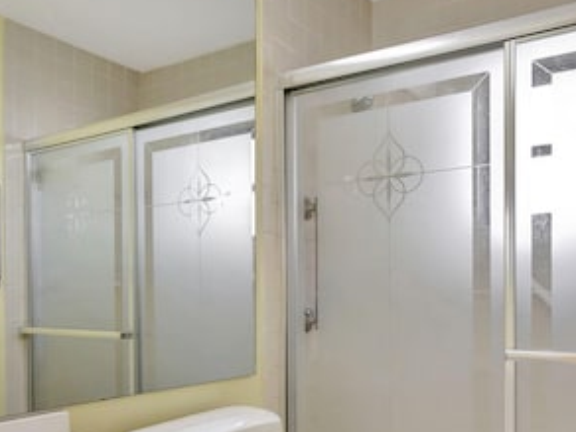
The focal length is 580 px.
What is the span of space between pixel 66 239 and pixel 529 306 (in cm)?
123

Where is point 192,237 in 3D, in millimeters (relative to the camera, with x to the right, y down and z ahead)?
(-283, 69, 1713)

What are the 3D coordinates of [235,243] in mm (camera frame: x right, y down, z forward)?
(-166, 93, 1831)

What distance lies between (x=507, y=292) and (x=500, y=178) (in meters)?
0.33

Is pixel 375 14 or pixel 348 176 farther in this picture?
pixel 375 14

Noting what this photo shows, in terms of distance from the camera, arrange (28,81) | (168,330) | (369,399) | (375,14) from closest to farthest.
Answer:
(28,81)
(168,330)
(369,399)
(375,14)

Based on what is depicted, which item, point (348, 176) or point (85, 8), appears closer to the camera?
point (85, 8)

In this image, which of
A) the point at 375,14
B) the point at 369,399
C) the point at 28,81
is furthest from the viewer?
the point at 375,14

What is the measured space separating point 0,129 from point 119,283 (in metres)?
0.44

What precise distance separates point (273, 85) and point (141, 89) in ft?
1.99

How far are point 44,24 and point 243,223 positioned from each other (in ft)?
2.59

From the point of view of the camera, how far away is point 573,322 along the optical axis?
5.09 ft

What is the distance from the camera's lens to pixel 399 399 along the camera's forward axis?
70.2 inches

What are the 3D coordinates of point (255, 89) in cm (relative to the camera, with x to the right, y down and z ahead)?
(-11, -40, 196)

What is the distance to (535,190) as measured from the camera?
1.64 metres

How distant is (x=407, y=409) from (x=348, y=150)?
34.0 inches

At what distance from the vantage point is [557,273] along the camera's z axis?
5.21 feet

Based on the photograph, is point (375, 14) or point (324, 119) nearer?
point (324, 119)

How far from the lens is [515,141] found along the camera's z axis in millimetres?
1690

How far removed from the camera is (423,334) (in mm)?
1769

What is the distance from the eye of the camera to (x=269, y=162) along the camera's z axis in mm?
2012

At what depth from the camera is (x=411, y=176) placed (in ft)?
6.09

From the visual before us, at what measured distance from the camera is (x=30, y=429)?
1.16 metres
